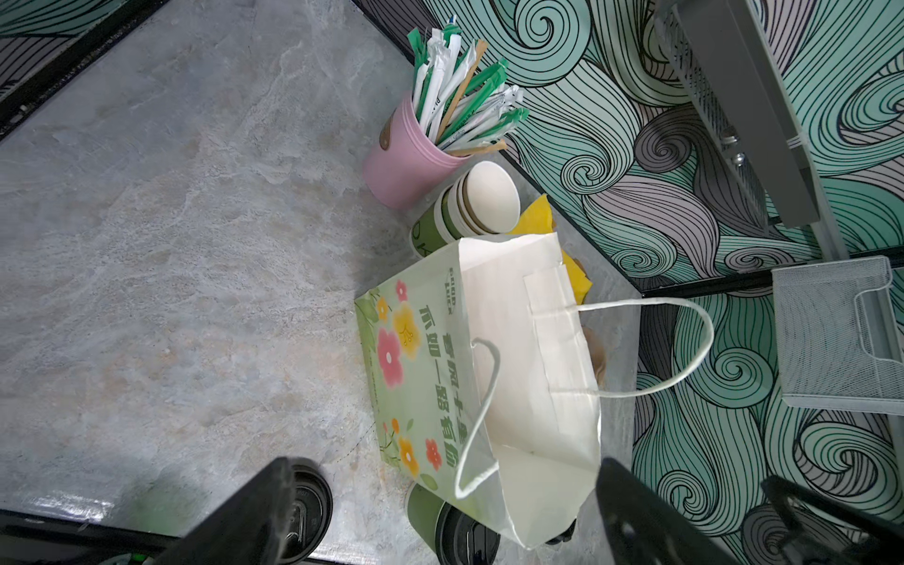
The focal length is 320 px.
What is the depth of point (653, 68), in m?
0.523
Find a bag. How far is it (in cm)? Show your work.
Location: (434, 318)
Edges: (427, 488), (566, 272)
Size in pixels = √((566 - 427)² + (488 - 272)²) = 257 px
Physical size ≈ 23.8 cm
Depth = focal length · physical size / size in pixels = 320 · 23.8 / 257 = 29.6 cm
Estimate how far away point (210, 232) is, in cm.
36.6
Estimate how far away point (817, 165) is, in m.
0.553
